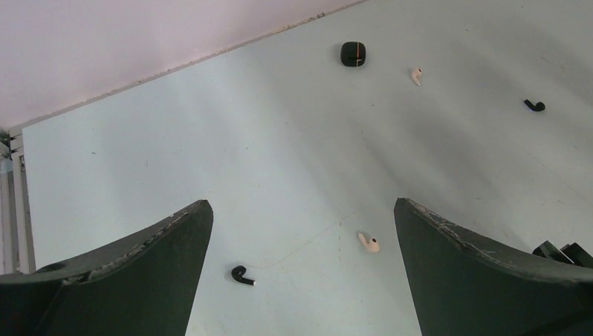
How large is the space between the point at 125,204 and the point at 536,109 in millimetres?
644

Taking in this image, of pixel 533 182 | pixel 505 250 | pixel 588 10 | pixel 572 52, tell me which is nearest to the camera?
pixel 505 250

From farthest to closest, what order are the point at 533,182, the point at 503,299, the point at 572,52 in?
1. the point at 572,52
2. the point at 533,182
3. the point at 503,299

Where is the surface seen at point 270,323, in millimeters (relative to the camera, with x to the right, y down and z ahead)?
(-29, 177, 365)

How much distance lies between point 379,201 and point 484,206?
14.2cm

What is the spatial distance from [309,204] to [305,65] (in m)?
0.276

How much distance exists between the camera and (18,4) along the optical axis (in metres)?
0.433

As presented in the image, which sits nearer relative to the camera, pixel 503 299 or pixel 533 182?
pixel 503 299

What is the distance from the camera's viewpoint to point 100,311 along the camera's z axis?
0.239 ft

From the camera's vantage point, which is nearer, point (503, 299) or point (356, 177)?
point (503, 299)

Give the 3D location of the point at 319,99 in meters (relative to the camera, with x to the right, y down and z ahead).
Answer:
(0.039, -0.116, 0.536)

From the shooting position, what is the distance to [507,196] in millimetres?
430

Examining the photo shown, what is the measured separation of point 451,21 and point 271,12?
360 mm

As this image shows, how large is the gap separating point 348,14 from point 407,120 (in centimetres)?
29.1

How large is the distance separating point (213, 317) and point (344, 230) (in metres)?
0.189

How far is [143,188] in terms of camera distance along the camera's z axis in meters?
0.465

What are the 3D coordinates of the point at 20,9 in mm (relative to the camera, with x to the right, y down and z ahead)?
(-371, -214, 438)

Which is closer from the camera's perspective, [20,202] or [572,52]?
[20,202]

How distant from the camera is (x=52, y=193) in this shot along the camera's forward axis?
46.8 centimetres

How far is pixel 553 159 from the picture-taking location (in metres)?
0.455

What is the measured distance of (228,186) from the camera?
459 mm

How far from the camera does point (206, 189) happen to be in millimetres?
458

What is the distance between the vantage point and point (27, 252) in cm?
44.0
